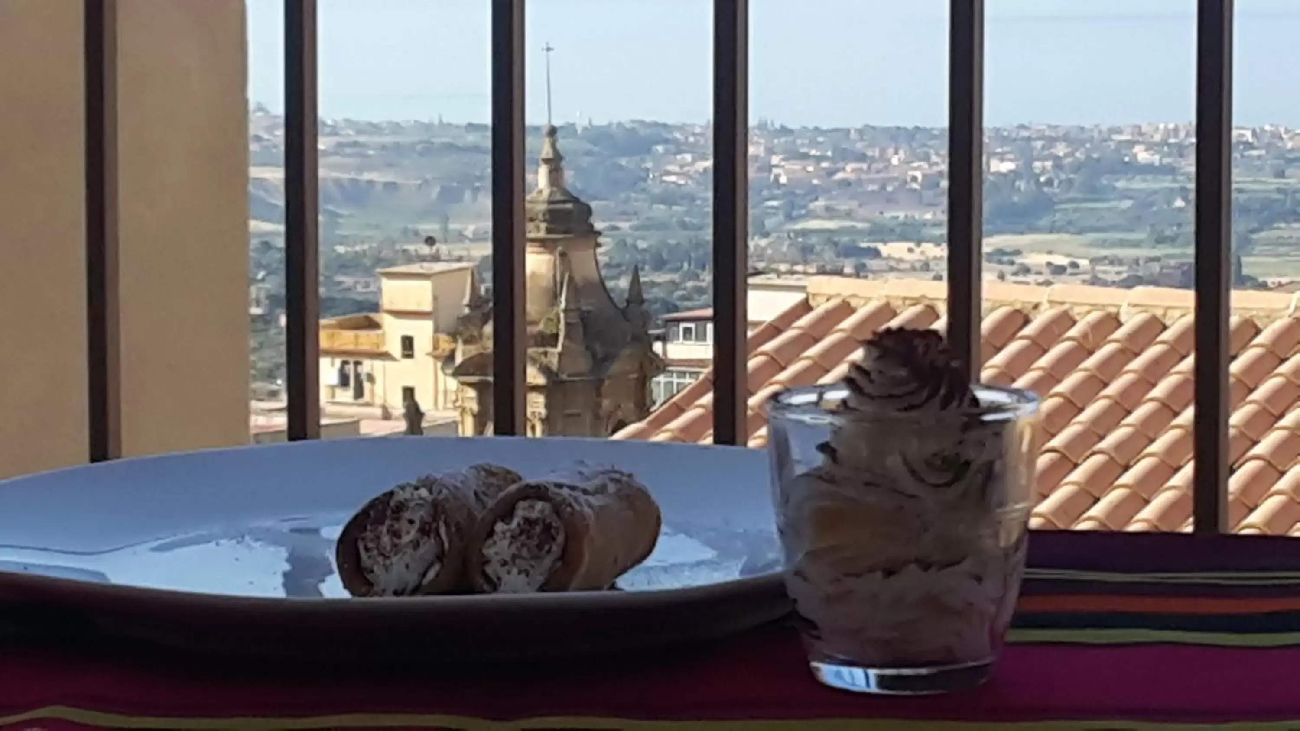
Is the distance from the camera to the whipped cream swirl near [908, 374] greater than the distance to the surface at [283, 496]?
No

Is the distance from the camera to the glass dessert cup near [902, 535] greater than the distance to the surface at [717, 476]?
No

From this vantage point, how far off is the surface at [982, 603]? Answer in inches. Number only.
30.3

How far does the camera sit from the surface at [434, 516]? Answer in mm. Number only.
846

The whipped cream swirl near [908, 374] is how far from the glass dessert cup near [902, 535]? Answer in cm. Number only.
5.0

